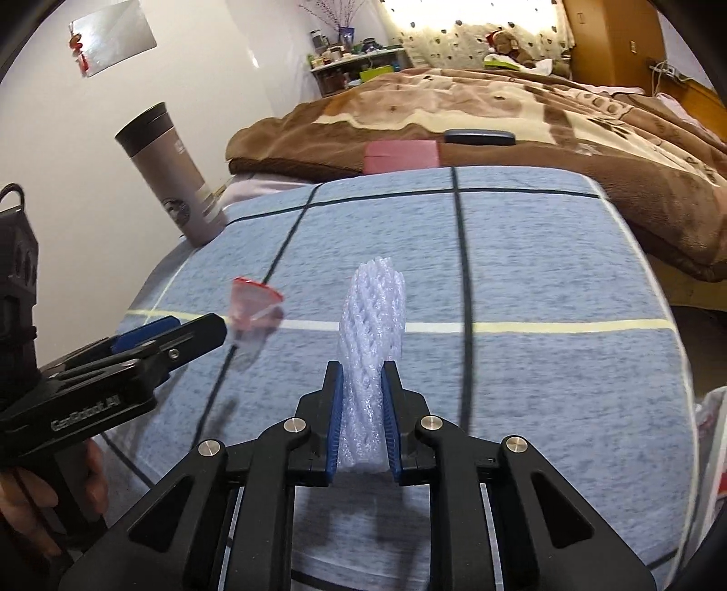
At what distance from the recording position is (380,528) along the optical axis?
101 mm

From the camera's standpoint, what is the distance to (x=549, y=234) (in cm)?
18.1

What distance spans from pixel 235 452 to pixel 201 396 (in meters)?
0.142

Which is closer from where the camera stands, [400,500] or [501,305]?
[400,500]

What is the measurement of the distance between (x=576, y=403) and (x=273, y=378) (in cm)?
18.3

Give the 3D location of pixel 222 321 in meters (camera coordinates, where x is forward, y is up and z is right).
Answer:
(0.152, -0.011, -0.078)

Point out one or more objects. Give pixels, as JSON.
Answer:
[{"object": "white foam net sleeve", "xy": [375, 319]}]

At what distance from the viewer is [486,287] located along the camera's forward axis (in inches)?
6.72

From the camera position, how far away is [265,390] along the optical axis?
16.9cm

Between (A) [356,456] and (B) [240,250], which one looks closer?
(A) [356,456]

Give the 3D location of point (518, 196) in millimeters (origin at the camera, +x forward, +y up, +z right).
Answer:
(220, 101, 154)

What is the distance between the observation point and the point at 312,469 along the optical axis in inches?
2.46

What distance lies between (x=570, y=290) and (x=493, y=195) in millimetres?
126

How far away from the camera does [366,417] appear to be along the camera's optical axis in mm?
104

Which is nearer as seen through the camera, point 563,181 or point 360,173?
point 563,181

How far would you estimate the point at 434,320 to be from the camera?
168 mm

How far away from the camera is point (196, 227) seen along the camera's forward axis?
322mm

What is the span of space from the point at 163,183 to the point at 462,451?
386mm
